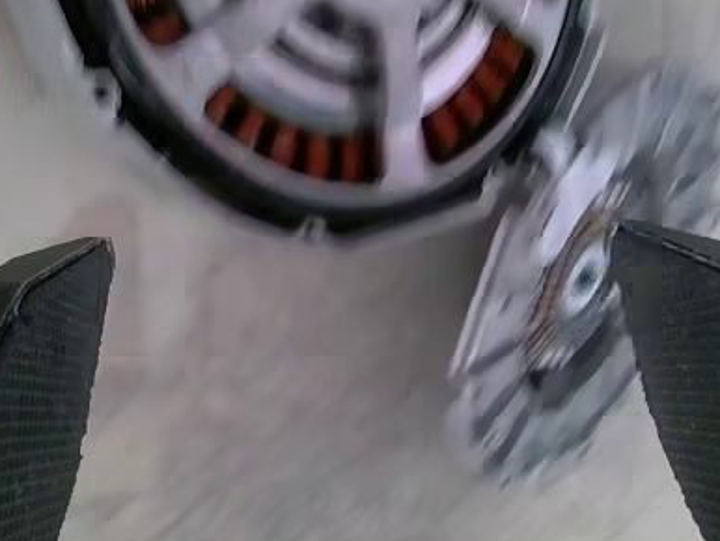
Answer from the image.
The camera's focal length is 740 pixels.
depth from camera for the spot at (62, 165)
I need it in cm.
Roughly 10.1 centimetres.

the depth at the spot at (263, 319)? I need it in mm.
Approximately 130 millimetres.

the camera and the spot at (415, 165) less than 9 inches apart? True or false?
True

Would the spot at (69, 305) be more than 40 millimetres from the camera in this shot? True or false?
True

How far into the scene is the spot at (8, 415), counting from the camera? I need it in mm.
Somewhere near 67 millimetres.

